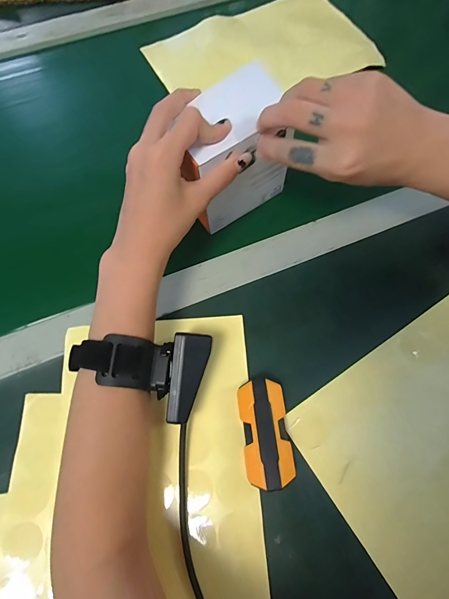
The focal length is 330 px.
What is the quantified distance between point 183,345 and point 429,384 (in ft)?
0.727

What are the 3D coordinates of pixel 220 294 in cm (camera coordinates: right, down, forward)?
(-0.4, -0.5, 32.1)

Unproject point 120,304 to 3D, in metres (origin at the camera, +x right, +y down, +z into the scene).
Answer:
(-0.075, 0.003, 0.238)

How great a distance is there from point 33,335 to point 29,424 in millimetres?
79

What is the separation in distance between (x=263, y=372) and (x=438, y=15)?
866mm

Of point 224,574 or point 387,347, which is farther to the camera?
point 387,347

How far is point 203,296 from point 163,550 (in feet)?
0.677

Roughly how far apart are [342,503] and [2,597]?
265mm

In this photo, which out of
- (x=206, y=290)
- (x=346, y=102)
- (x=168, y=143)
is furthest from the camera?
(x=206, y=290)

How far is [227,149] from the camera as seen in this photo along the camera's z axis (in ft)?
0.863

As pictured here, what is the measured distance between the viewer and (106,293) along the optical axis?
0.807 ft

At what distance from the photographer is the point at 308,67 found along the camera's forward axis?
0.434 metres

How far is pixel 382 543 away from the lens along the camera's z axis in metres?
0.249

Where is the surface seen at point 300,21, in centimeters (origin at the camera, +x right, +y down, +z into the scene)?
(10.7, -39.1, 46.3)

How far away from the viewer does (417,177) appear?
0.242 m

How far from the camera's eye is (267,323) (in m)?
0.315

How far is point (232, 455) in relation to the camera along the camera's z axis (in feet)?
0.899

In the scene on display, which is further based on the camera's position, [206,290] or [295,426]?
[206,290]

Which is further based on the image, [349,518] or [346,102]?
[349,518]

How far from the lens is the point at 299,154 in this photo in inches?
8.95

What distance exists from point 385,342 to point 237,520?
0.652 ft

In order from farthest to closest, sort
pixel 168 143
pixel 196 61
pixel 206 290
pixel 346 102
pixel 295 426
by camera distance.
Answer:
pixel 196 61 > pixel 206 290 > pixel 295 426 > pixel 168 143 > pixel 346 102

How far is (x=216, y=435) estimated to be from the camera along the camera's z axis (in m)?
0.279
